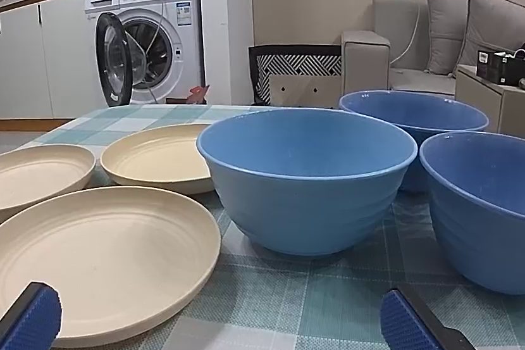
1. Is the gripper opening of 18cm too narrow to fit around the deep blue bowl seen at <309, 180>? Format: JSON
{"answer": false}
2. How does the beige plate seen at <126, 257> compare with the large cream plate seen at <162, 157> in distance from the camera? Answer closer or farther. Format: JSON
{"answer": "closer"}
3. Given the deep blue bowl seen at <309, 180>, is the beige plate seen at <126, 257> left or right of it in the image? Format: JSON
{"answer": "left"}
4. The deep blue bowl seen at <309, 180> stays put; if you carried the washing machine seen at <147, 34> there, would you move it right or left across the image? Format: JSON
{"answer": "right"}
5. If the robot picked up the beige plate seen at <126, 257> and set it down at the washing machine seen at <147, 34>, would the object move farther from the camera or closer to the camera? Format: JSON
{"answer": "farther"}
